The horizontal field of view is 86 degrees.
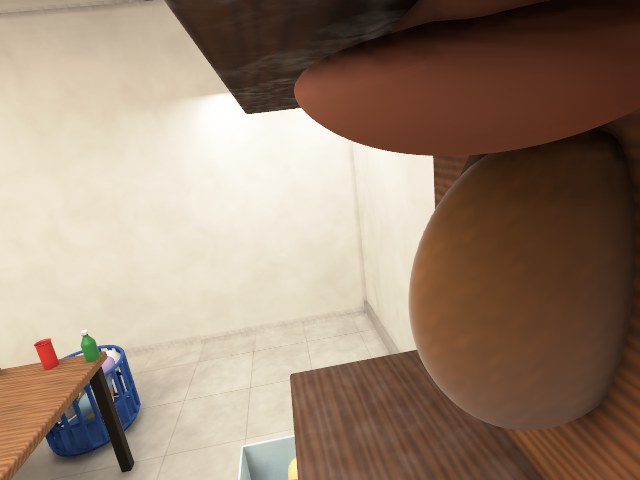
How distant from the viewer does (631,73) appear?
177 mm

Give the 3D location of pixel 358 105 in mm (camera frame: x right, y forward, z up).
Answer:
(21, 189, 74)

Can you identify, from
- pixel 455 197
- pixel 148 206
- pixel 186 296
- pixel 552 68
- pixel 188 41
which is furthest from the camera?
pixel 186 296

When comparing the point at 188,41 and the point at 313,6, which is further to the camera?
the point at 188,41

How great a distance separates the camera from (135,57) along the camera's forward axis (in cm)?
279.6

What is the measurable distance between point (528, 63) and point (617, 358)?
354 mm

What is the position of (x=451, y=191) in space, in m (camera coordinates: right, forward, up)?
(0.130, 0.340, 0.048)

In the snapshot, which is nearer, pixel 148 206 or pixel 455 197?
pixel 455 197

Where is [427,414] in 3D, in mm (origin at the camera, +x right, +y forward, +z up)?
(208, 666, -338)

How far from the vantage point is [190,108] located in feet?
9.662

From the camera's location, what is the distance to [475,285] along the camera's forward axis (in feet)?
1.086

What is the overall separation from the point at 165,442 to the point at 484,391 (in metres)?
2.522

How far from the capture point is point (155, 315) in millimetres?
3364

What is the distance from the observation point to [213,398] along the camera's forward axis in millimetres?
2613

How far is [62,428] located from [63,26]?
2.922m

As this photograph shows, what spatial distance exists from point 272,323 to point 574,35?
3.573m

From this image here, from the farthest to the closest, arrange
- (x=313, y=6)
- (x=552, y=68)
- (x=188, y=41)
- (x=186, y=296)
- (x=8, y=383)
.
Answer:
(x=186, y=296)
(x=188, y=41)
(x=8, y=383)
(x=313, y=6)
(x=552, y=68)

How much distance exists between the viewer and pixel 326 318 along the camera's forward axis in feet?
11.777

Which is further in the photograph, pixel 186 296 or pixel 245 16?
pixel 186 296

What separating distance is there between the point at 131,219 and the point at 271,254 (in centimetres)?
130.0

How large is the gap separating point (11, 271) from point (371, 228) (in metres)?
3.243

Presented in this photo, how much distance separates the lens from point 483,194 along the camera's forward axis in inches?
12.70

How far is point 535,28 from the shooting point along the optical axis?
0.167 m
